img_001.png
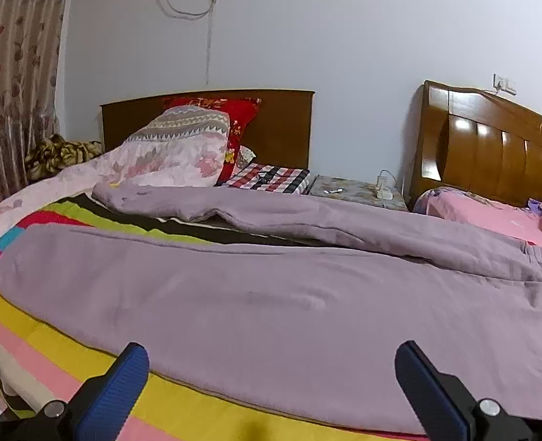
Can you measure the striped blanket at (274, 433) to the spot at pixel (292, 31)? Approximately 6 feet.
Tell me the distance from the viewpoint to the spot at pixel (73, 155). Approximately 6 feet.
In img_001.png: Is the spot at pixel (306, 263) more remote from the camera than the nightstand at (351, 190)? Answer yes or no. No.
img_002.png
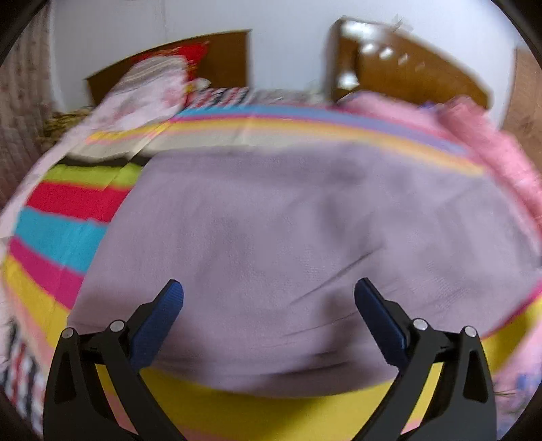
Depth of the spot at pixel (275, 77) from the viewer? Approximately 4 feet.
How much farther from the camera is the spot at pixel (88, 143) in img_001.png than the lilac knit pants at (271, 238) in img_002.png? 6 feet.
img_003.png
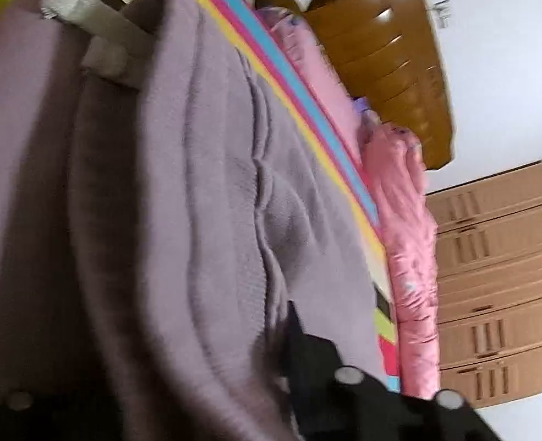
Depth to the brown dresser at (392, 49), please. Approximately 5 feet.
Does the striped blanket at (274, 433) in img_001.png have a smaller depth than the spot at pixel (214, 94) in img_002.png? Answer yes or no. Yes.
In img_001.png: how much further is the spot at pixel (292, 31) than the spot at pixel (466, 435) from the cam Approximately 5 feet.
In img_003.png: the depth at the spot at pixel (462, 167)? Approximately 8 feet.
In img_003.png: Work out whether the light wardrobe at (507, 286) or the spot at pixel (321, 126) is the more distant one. The light wardrobe at (507, 286).
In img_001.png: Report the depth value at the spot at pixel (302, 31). Approximately 5 feet.
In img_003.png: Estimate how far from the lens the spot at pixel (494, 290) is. Approximately 7 feet.
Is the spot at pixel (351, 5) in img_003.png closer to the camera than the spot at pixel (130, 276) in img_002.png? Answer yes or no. No.
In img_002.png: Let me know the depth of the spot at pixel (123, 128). Approximately 2 feet.
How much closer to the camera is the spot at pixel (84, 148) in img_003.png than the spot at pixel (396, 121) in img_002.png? 1 foot.
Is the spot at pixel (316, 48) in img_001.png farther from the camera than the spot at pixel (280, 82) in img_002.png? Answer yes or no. Yes.
